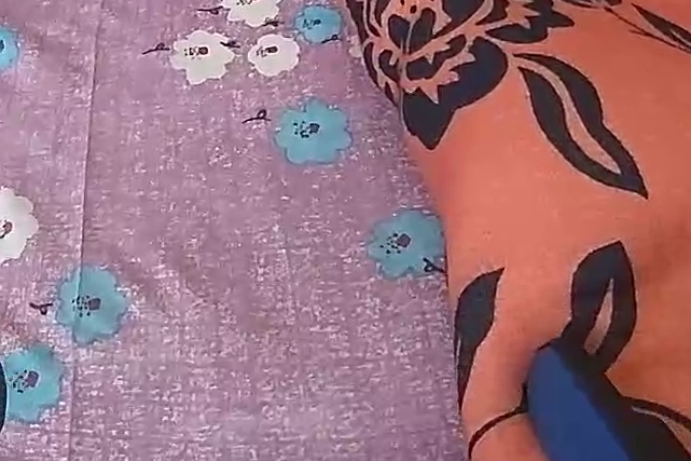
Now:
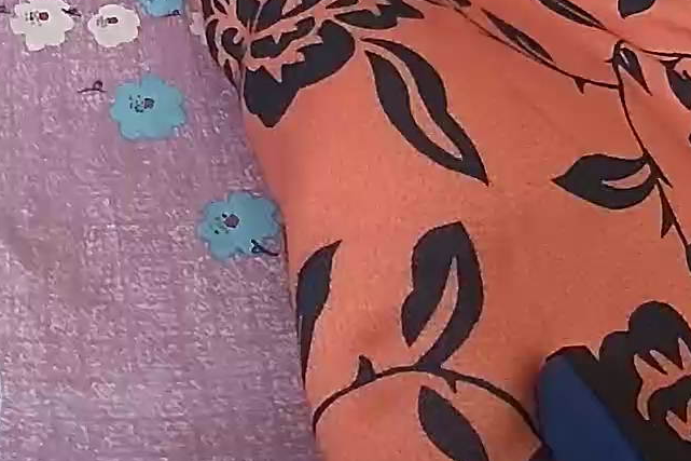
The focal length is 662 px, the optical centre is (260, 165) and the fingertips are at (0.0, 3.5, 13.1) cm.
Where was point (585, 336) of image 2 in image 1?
out of view
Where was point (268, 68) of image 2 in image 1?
[424, 89]
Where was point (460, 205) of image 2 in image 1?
[618, 222]
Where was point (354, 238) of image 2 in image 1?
[515, 258]
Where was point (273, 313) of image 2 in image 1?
[446, 331]
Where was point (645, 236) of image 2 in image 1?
out of view
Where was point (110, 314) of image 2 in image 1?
[281, 338]
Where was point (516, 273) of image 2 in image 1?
[676, 286]
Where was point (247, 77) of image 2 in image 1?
[405, 99]
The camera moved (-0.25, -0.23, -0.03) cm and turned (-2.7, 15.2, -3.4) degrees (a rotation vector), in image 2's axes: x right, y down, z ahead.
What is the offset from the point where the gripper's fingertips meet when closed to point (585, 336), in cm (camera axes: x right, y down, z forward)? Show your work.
Same point in image 1: out of view, so can't triangulate
Estimated depth ≈ 11.0 cm
Right of the camera ≈ 6.1 cm
Down from the camera ≈ 3.2 cm
From the fingertips = (right, down, depth) − fingertips = (6.1, 3.2, 11.0) − (0.0, 3.5, 13.1) = (6.1, -0.3, -2.1) cm
Between the fingers? no
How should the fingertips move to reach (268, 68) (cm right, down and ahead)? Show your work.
Same point in image 1: (424, 89)
Lens distortion: too large to triangulate
Estimated depth ≈ 15.3 cm
Right of the camera = (x − centre x) × depth ÷ focal length = (268 − 260) × 15.3 ÷ 662 = 0.2 cm
Down from the camera = (y − centre y) × depth ÷ focal length = (68 − 165) × 15.3 ÷ 662 = -2.2 cm
From the fingertips = (right, down, depth) − fingertips = (0.2, -2.2, 15.3) − (0.0, 3.5, 13.1) = (0.2, -5.7, 2.2) cm
Between the fingers? no
